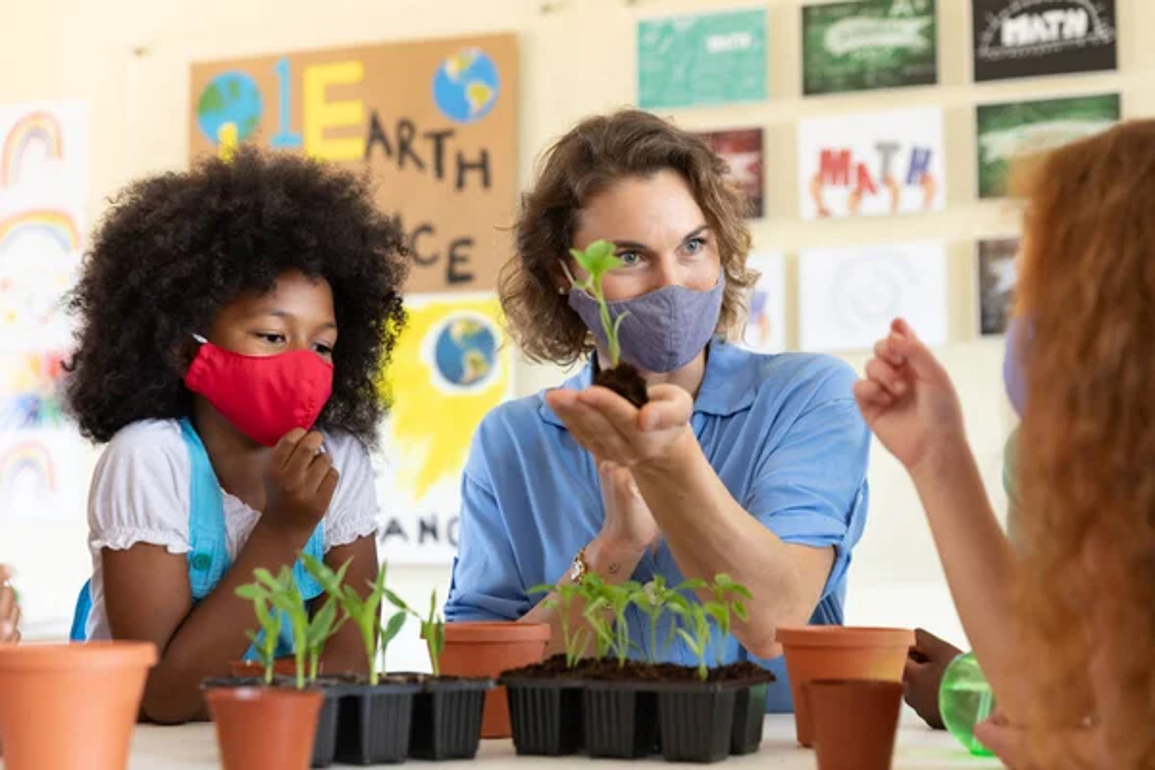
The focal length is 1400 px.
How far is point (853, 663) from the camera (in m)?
1.110
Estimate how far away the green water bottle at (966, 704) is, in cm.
110.3
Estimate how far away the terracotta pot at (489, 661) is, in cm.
118.7
